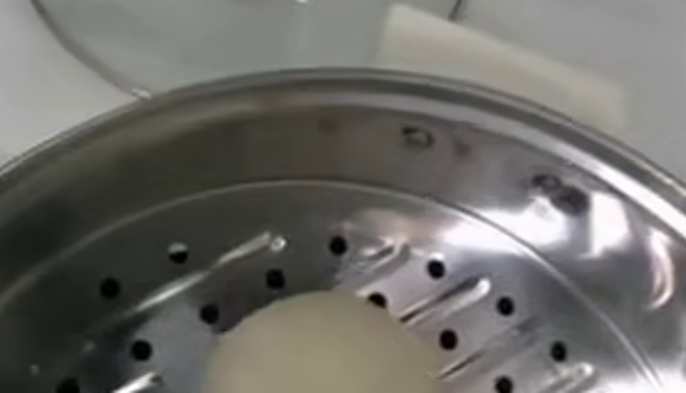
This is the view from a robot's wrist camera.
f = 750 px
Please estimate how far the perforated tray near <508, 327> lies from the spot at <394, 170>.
~7.1 centimetres
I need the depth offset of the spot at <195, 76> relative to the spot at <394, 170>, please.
~17.7 centimetres
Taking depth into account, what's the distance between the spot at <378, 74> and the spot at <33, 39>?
~28.0 centimetres
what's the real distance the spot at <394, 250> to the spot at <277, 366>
~6.1 centimetres
